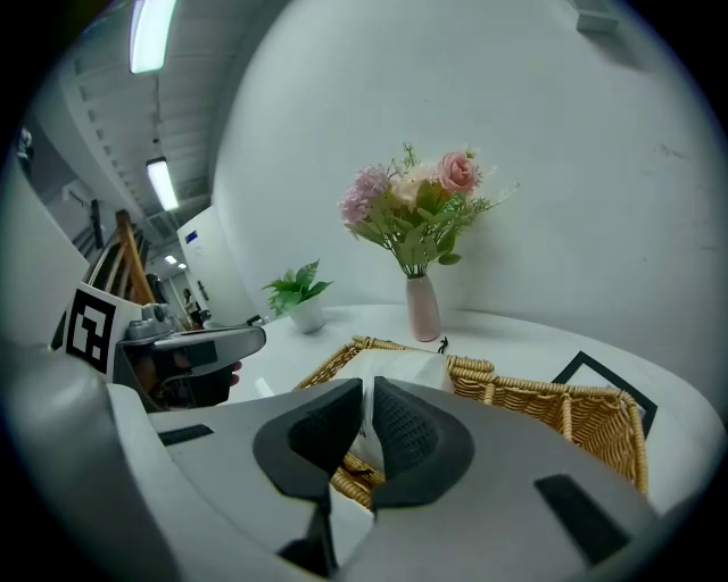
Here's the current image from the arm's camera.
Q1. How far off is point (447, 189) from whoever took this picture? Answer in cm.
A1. 15.2 centimetres

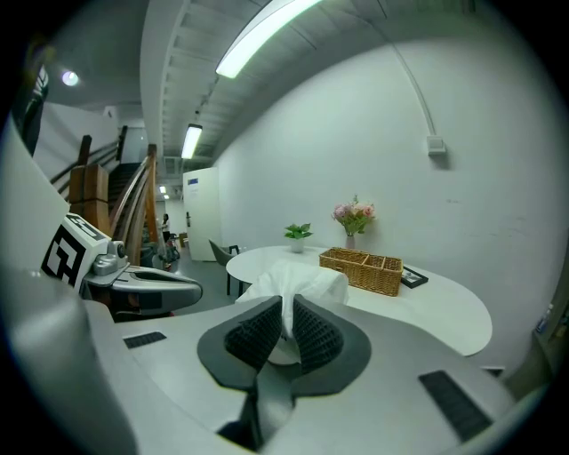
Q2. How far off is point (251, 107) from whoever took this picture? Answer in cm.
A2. 144.6 centimetres

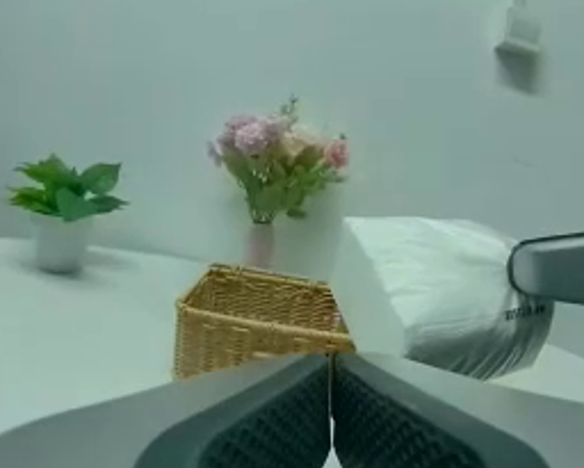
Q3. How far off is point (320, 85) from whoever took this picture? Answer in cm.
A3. 63.7 centimetres

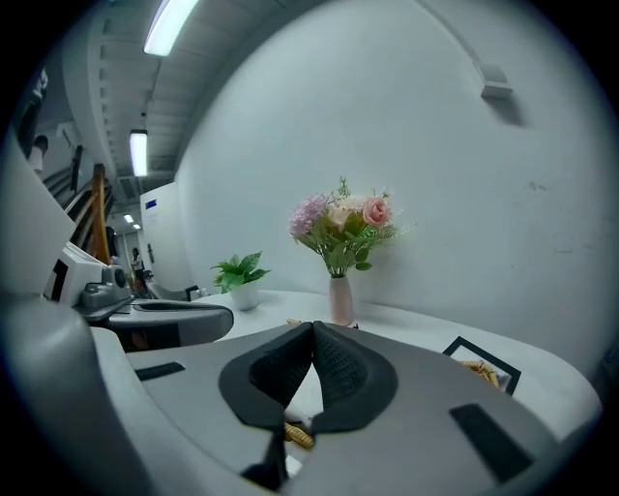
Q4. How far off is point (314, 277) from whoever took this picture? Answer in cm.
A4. 51.3 centimetres

